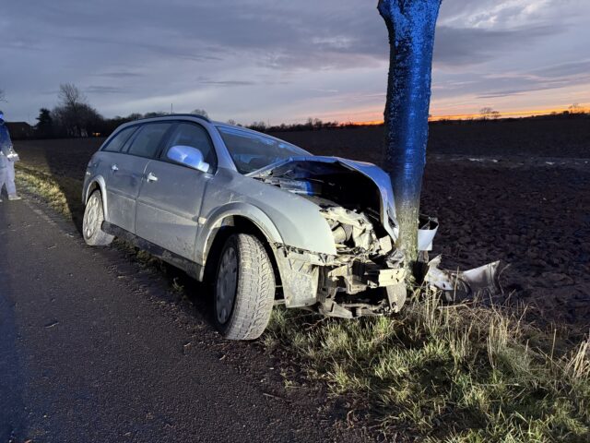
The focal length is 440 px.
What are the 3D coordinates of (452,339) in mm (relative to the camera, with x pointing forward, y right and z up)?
(3182, 1143, -854)

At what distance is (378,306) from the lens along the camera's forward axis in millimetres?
3389

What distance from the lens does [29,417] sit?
98.5 inches

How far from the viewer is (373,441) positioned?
7.93 ft

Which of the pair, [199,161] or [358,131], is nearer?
[199,161]

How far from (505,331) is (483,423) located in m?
0.90

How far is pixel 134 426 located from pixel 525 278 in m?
4.72

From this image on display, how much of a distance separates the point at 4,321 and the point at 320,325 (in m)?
2.65

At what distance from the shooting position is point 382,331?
11.1ft

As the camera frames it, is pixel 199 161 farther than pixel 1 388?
Yes

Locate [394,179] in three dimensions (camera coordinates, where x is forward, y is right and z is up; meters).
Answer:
(4.37, 0.99, 0.42)

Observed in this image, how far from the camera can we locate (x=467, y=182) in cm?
1366

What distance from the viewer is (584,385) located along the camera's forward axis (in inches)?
103

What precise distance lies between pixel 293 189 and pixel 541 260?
4151 millimetres

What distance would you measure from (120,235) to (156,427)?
10.4 feet

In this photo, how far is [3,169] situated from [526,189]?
42.2 ft

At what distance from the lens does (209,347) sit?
338 cm

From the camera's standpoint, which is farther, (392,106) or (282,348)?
(392,106)

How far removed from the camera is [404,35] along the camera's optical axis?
4.06 meters

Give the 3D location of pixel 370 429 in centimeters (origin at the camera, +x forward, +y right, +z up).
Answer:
(250, 43, -119)

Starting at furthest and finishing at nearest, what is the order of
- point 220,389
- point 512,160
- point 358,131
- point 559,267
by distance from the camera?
point 358,131 → point 512,160 → point 559,267 → point 220,389

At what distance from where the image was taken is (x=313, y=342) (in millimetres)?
3346

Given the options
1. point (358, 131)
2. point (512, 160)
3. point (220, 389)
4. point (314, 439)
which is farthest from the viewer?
point (358, 131)
